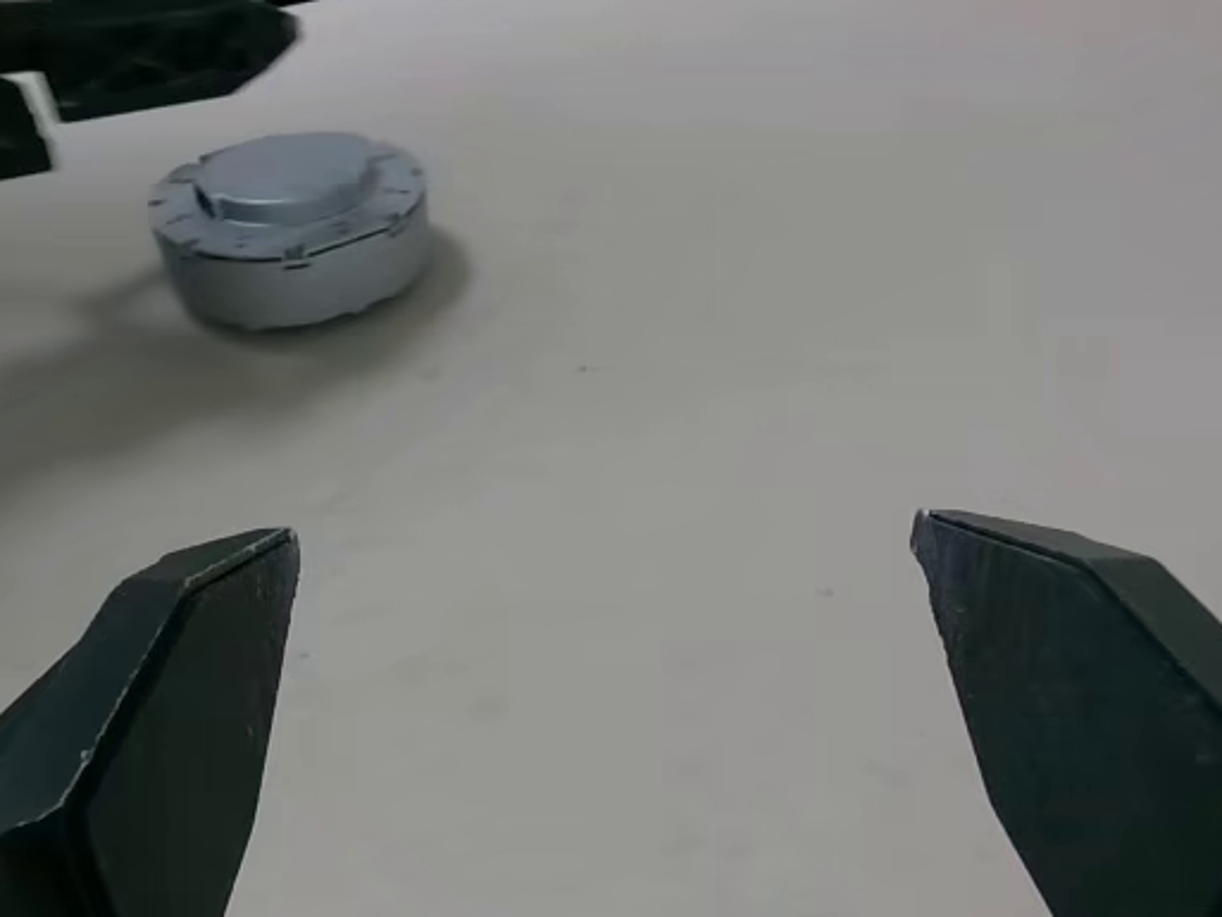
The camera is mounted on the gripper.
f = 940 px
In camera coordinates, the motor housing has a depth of 287 millimeters.
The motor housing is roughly 85 millimeters across.
